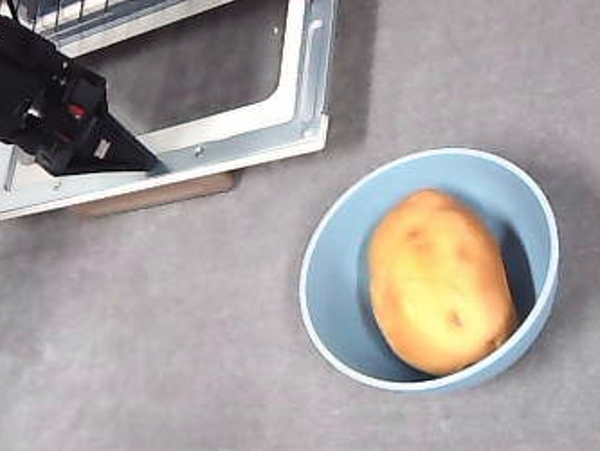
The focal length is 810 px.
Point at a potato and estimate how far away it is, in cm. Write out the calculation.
Position in the image: (440, 287)
Endpoints: (373, 313), (500, 249)
Size in the image = sqrt((500 - 373)^2 + (313 - 249)^2) = 142 px
Physical size ≈ 6.4 cm
Distance from the camera = focal length * physical size / size in the image = 810 * 6.4 / 142 = 36.5 cm
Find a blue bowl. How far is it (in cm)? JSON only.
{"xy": [496, 188], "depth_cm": 38.7}
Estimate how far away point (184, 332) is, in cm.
50.8
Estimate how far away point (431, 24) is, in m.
0.489
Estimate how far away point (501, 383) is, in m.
0.393
